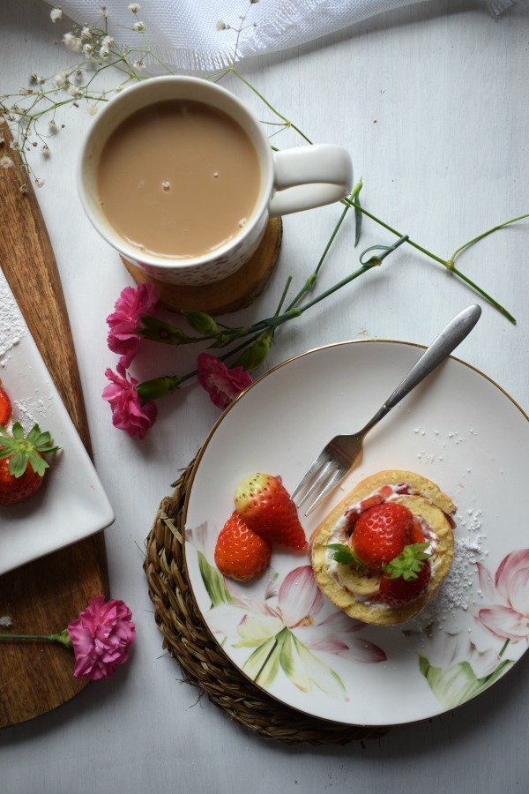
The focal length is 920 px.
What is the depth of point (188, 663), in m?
0.51
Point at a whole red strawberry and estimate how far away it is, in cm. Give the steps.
Location: (270, 510)
Opposite edges: (244, 479), (302, 549)
Size in the image = sqrt((302 - 244)^2 + (549 - 479)^2) = 91 px
Real size ≈ 4.7 cm
Distance from the camera = focal length * real size / size in the image = 920 * 4.7 / 91 = 47.5 cm
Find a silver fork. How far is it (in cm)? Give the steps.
Location: (353, 442)
Opposite edges: (297, 505), (479, 306)
Size in the image = sqrt((479 - 297)^2 + (505 - 306)^2) = 270 px
Real size ≈ 14.3 cm
Distance from the camera = focal length * real size / size in the image = 920 * 14.3 / 270 = 48.7 cm
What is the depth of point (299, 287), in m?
0.51
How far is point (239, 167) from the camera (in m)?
0.42
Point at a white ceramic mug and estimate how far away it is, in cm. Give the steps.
Location: (276, 179)
Opposite edges: (80, 166), (347, 192)
Size in the image = sqrt((347 - 80)^2 + (192 - 166)^2) = 268 px
Real size ≈ 12.1 cm
Distance from the camera = focal length * real size / size in the image = 920 * 12.1 / 268 = 41.5 cm
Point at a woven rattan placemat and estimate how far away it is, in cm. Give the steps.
Location: (210, 653)
Opposite edges: (146, 539), (310, 743)
Size in the image = sqrt((310 - 146)^2 + (743 - 539)^2) = 262 px
Real size ≈ 14.3 cm
Distance from the camera = focal length * real size / size in the image = 920 * 14.3 / 262 = 50.2 cm
